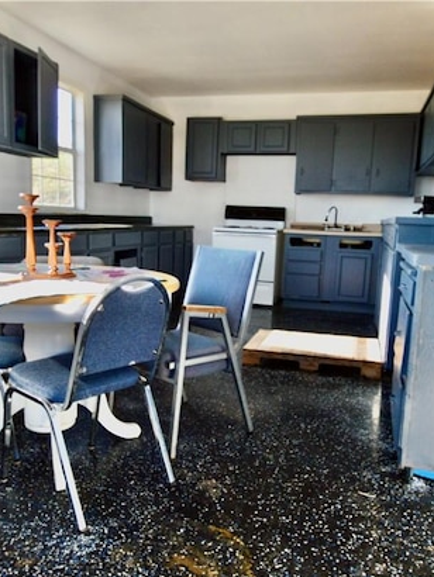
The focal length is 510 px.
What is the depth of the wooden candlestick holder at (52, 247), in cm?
213.9
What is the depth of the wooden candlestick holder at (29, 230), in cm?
219.7
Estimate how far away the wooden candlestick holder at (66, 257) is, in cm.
221.8
